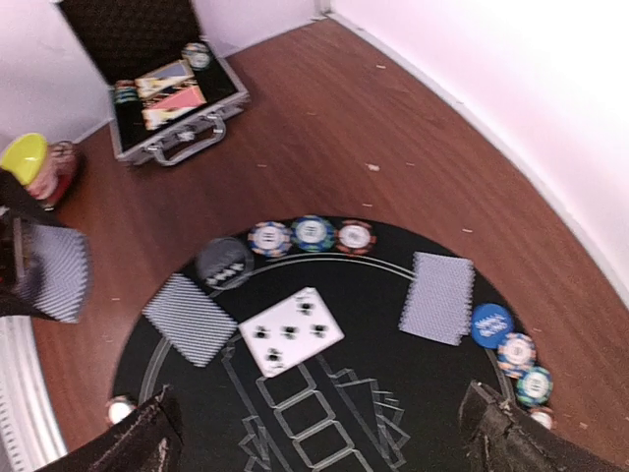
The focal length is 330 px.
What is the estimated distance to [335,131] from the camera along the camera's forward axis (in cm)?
43.7

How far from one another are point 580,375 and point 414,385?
20.9cm

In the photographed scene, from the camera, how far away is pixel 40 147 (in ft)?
1.234

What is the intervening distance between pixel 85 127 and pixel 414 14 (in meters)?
0.633

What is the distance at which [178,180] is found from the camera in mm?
418

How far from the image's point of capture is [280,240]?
359mm

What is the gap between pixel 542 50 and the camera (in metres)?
0.294

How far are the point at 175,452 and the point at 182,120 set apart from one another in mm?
433

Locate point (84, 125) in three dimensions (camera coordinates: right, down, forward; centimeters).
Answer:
(-46.0, -21.1, 51.7)

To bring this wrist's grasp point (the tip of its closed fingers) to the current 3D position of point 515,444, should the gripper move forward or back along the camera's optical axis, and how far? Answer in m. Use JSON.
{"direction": "back", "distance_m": 0.031}

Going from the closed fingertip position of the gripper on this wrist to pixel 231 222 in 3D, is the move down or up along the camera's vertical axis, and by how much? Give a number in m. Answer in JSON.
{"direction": "up", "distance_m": 0.067}

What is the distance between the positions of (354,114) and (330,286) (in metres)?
0.249

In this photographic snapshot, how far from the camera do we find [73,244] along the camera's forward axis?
0.563ft

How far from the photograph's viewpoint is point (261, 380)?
30.6cm

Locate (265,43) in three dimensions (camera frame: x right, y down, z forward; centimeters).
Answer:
(-9.9, -34.9, 54.3)

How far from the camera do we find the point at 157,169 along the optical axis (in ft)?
1.411

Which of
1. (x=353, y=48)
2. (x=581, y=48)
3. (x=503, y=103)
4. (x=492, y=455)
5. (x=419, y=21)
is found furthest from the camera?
(x=353, y=48)

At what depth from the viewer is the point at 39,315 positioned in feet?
0.557

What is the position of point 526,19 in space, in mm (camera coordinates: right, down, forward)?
(246, -254, 286)

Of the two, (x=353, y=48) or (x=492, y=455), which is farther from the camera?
(x=353, y=48)

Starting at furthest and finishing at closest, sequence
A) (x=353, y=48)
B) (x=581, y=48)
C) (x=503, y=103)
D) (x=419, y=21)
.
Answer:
(x=353, y=48), (x=419, y=21), (x=503, y=103), (x=581, y=48)

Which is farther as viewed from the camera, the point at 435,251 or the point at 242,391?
the point at 435,251

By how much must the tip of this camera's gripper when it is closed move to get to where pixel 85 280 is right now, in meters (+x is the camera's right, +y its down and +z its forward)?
(-0.147, -0.025, 0.079)

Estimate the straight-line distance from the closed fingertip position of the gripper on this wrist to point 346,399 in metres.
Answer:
0.229

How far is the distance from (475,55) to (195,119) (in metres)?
0.406

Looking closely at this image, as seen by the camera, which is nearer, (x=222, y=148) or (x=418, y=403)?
(x=418, y=403)

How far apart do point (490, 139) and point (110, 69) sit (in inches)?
25.10
